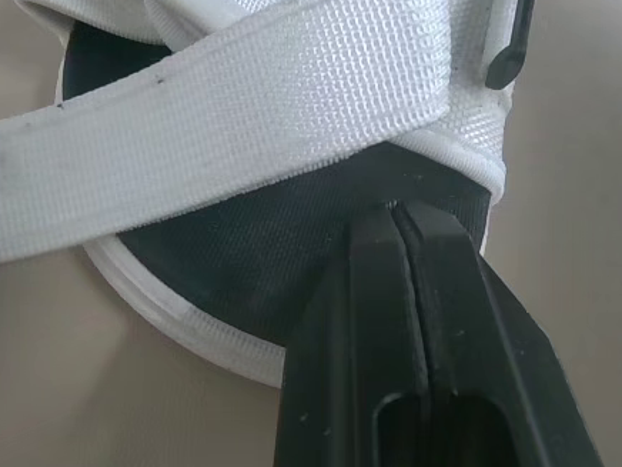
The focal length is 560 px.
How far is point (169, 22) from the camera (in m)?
0.104
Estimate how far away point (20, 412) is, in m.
0.092
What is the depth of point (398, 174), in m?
0.108
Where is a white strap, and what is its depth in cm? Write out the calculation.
Position in the image: (338, 69)
Edge pixels: (180, 53), (234, 193)
Size in the image = √((234 − 180)² + (193 − 53)²) = 150 px
Actual size ≈ 2.4 cm
Distance from the camera = focal length × actual size / size in the image = 560 × 2.4 / 150 = 9.0 cm
